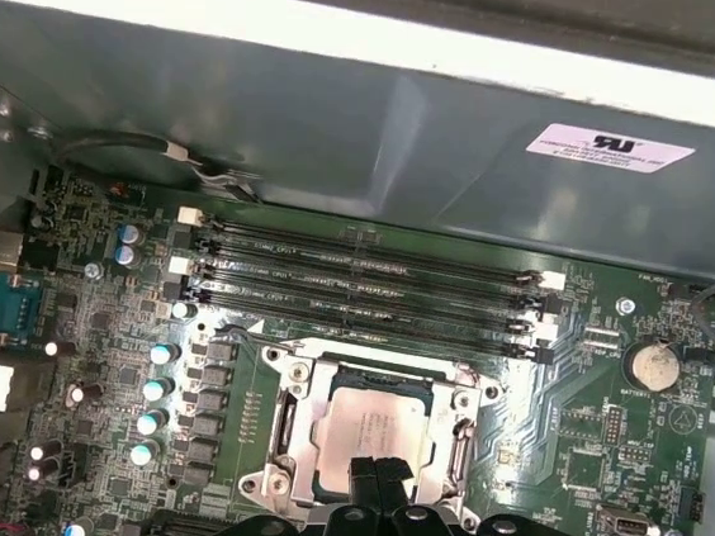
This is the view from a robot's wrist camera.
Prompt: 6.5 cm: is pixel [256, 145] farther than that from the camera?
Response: Yep

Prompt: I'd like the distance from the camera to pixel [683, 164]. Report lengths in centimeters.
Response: 11.2 cm

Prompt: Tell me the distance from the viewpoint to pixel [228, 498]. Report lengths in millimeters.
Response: 205 mm

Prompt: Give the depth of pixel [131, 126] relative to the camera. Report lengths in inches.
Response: 6.2 in

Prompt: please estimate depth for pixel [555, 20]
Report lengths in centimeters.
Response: 7.1 cm

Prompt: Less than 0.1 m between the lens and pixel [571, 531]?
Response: Nope

